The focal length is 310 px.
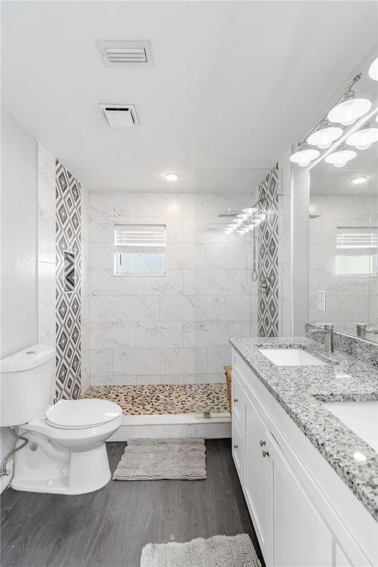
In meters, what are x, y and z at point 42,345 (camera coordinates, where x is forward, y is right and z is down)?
(2.28, -1.07, 0.46)

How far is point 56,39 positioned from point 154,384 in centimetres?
329

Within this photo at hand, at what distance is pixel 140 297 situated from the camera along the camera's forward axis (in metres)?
3.78

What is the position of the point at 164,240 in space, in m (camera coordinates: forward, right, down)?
(3.84, -0.30, -0.53)

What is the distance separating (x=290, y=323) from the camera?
245 centimetres

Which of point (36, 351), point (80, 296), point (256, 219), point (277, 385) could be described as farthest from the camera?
point (80, 296)

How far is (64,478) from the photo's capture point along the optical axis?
204cm

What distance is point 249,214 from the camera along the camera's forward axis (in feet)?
9.07

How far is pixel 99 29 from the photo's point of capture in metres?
1.36

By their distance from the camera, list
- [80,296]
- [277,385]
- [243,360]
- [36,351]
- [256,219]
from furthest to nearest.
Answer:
[80,296]
[256,219]
[36,351]
[243,360]
[277,385]

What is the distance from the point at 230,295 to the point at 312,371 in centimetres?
162

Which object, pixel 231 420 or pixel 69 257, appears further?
pixel 69 257

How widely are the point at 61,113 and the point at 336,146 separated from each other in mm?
1739

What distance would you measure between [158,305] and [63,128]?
2142 millimetres

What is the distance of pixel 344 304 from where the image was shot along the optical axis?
180cm

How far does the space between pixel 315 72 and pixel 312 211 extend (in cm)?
80

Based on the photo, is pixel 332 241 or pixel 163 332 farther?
pixel 163 332

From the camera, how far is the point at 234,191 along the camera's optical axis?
2.94 metres

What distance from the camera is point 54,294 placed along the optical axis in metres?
2.75

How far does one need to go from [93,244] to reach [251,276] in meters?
2.00

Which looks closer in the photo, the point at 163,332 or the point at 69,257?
the point at 69,257

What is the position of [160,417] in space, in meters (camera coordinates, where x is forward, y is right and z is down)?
(2.72, -0.24, 1.17)

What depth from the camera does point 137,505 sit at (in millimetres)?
1848
